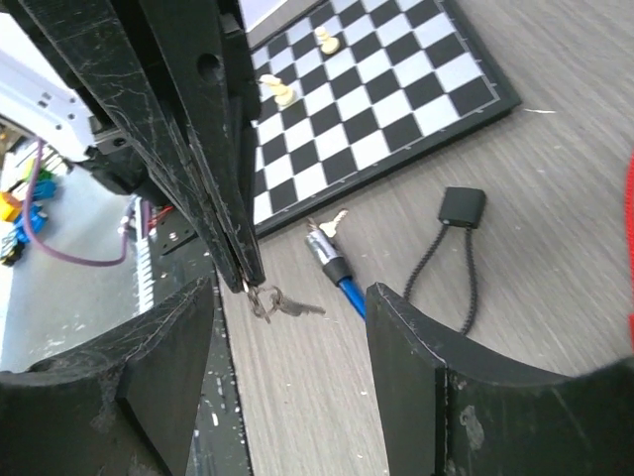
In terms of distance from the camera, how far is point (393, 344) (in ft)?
0.34

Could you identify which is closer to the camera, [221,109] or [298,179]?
[221,109]

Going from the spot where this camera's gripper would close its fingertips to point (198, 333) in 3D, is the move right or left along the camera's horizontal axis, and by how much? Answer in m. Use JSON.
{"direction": "left", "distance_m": 0.024}

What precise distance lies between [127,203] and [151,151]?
582 mm

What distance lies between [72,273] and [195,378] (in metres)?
0.66

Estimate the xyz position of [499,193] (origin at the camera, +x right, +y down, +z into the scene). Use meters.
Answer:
(0.158, -0.038, 0.379)

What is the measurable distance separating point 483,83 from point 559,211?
0.14 meters

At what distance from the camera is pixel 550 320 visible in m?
0.32

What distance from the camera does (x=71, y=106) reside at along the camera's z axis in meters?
0.45

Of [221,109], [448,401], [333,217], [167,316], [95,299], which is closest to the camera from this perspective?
[448,401]

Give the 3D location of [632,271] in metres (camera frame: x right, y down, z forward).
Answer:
(0.218, 0.023, 0.304)

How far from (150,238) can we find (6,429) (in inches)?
23.30

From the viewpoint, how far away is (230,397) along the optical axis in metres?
0.43

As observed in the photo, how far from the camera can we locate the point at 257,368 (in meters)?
0.43

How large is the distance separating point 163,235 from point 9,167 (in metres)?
0.70

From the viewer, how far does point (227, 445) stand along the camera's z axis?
0.41m

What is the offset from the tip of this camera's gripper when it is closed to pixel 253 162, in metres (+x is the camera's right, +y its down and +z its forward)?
(-0.019, -0.052, 0.045)

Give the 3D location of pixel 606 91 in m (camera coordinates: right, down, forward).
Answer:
(0.242, -0.122, 0.367)

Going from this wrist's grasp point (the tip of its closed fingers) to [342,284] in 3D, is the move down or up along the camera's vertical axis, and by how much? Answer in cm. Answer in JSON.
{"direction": "down", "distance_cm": 2.6}

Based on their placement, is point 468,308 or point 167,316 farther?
point 468,308

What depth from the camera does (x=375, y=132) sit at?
447mm

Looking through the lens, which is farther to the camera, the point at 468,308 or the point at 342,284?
the point at 342,284

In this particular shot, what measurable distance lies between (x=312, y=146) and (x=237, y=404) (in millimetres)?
288

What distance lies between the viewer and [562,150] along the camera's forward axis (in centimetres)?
36.6

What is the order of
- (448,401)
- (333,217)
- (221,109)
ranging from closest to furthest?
(448,401) < (221,109) < (333,217)

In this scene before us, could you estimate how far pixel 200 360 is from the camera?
12.8 cm

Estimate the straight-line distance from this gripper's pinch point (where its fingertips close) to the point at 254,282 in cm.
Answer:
2.2
